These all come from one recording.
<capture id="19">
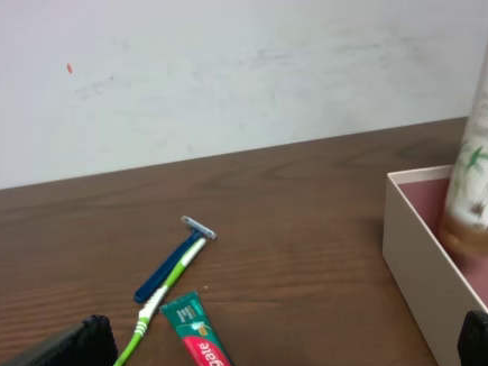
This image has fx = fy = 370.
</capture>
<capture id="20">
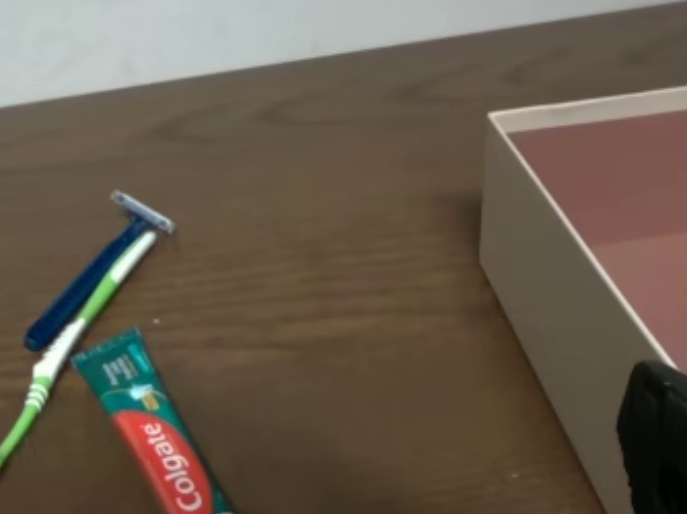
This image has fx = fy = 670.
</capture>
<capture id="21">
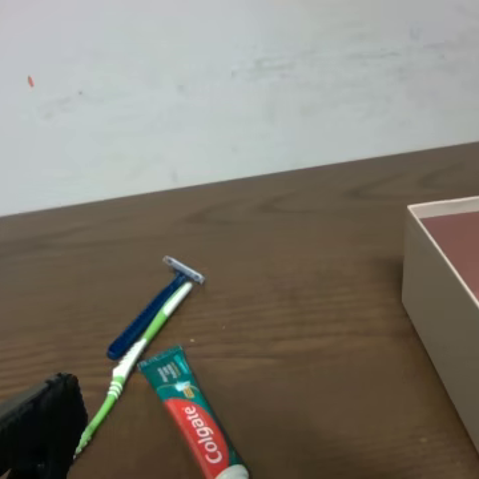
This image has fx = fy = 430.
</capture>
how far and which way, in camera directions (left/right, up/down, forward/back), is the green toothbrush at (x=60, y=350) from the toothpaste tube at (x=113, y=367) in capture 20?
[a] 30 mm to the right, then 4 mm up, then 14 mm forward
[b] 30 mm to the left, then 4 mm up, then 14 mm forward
b
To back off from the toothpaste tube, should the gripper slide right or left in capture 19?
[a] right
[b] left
a
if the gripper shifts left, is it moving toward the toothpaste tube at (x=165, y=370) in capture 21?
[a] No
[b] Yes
b
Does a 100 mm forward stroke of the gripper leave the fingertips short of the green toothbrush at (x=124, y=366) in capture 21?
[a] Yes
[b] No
a
